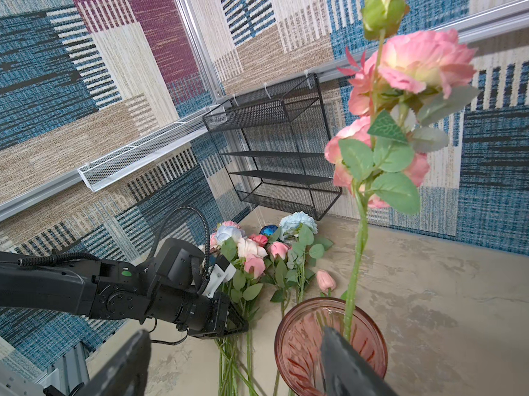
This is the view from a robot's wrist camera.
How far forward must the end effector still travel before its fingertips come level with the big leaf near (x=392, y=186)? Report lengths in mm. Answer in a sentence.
Measured along the approach axis, the fingertips are short of the big leaf near (x=392, y=186) by 99 millimeters.
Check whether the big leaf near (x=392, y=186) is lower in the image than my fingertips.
No.
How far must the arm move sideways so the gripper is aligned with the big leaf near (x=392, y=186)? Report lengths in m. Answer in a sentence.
The side-to-side move that centers the gripper on the big leaf near (x=392, y=186) is 0.111 meters right.
